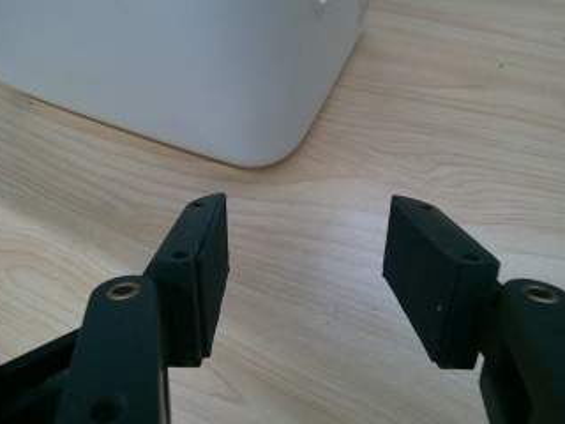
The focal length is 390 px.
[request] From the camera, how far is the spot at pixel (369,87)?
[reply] 259 mm
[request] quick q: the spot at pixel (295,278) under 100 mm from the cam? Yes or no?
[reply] no
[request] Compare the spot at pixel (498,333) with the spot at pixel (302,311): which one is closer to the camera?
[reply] the spot at pixel (498,333)
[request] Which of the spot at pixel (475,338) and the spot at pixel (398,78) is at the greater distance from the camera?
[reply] the spot at pixel (398,78)
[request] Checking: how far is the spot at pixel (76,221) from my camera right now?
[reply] 228 mm
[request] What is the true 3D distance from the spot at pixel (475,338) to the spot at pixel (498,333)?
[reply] 7 mm
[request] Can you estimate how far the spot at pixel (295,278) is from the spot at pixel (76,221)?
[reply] 136 mm
